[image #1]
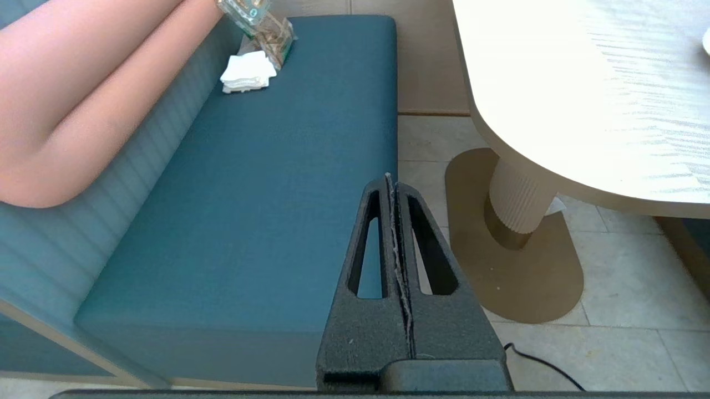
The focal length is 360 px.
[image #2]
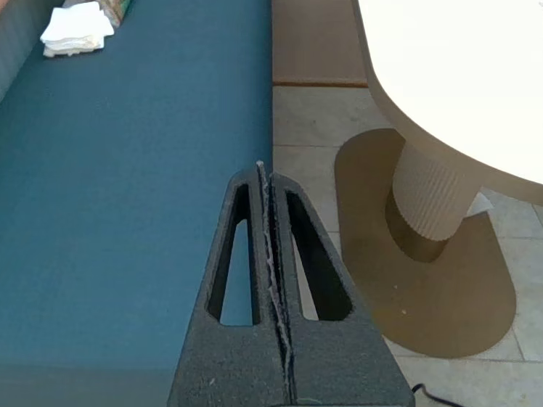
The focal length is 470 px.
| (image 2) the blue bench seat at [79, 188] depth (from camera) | 72.2 cm |
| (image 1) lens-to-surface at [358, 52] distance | 113.4 cm |
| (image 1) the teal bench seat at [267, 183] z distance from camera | 76.8 cm |
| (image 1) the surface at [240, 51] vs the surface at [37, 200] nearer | the surface at [37, 200] |
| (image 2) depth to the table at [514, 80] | 44.2 cm |
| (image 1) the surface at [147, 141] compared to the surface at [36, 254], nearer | the surface at [36, 254] |
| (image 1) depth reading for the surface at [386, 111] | 92.6 cm |
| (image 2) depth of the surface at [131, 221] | 68.4 cm |
